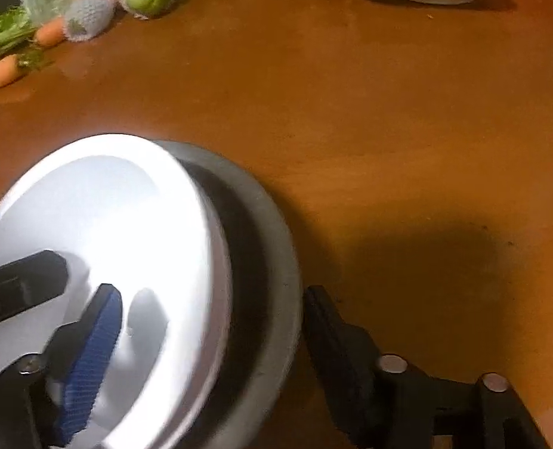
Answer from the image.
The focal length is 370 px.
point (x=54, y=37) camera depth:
13.9 inches.
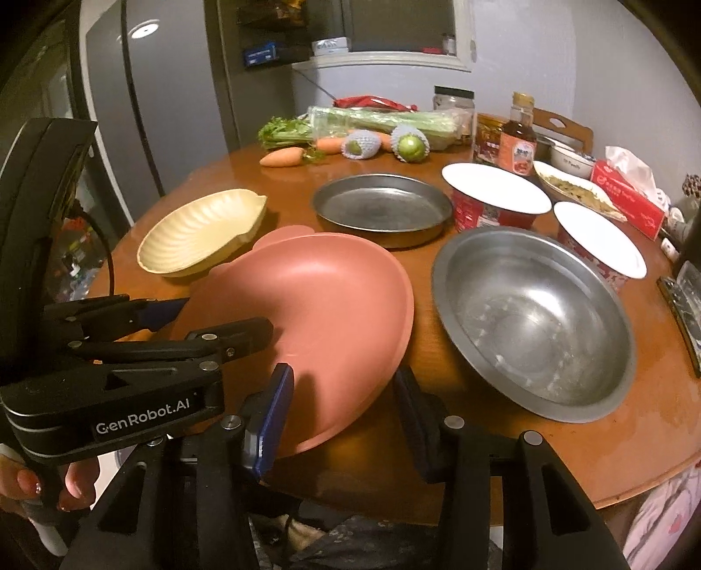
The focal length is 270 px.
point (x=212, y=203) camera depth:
11.2 inches.
